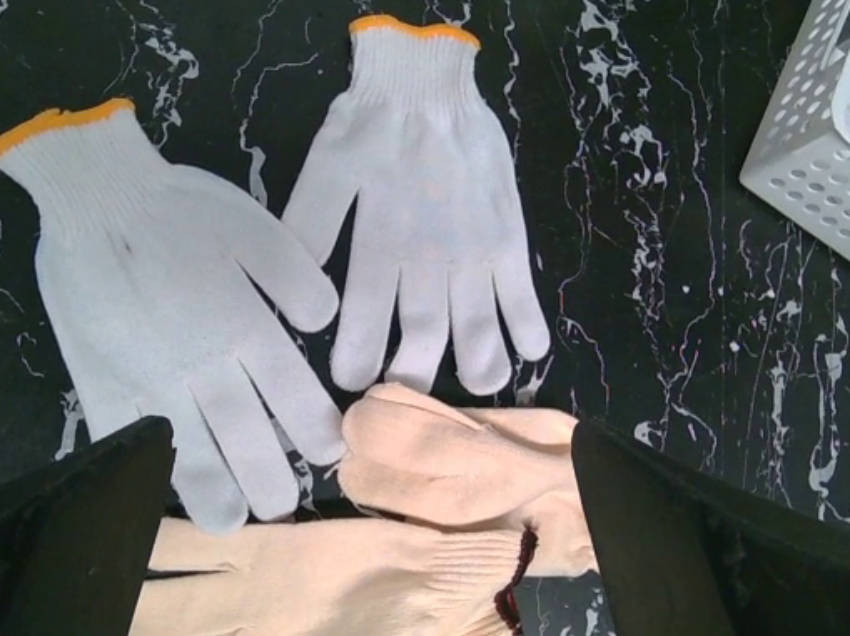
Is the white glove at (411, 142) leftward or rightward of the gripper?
right
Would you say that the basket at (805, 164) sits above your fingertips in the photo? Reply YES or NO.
YES.
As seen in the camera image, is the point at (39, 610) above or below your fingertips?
Below.
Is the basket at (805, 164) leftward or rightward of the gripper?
right
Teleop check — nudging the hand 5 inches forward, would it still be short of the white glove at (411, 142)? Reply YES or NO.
YES.
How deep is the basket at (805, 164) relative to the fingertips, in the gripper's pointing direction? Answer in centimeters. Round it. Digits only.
25
